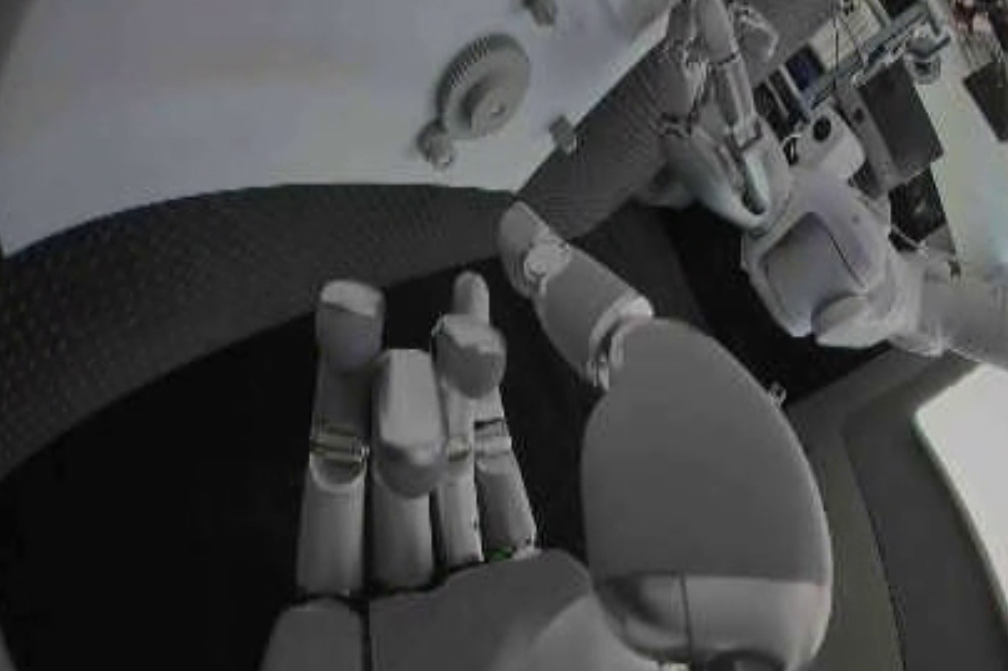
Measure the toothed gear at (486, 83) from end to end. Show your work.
Physical size ~ 5.7 cm
Edges: (444, 127), (523, 47)
Apparent size = sqrt((523 - 444)**2 + (127 - 47)**2) = 112 px
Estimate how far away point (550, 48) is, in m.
0.180
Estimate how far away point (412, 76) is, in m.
0.139
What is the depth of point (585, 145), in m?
0.350
